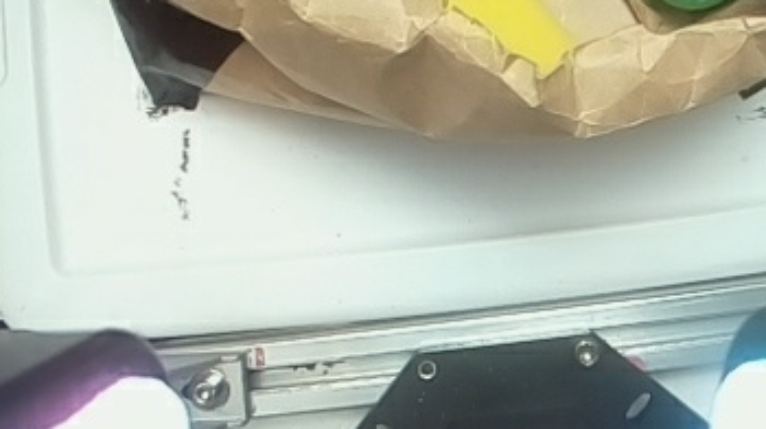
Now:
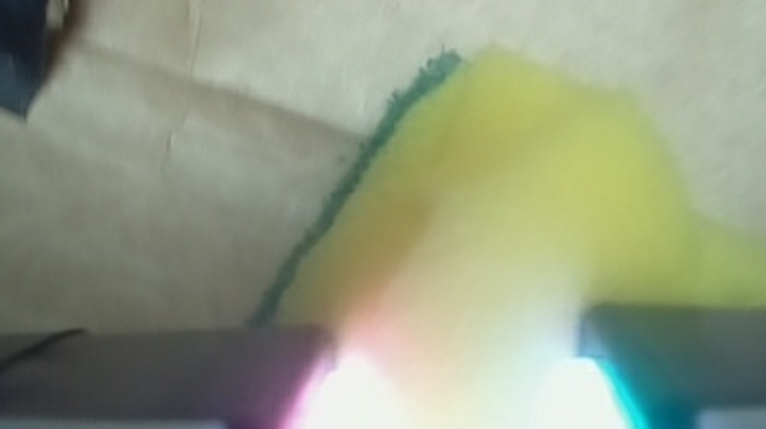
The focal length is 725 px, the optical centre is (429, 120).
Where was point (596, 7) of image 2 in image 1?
out of view
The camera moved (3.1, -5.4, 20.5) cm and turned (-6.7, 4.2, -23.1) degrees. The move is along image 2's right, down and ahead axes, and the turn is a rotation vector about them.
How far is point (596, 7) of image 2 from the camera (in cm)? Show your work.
Match in image 1: out of view, so can't triangulate
Estimated depth ≈ 9.1 cm
